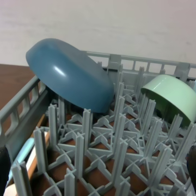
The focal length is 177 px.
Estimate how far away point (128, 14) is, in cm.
50.4
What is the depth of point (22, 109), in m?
0.303
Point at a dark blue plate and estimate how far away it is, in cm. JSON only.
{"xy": [70, 71], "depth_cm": 28.3}
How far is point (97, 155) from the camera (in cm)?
29.5
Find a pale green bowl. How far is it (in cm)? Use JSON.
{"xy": [173, 98], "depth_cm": 29.5}
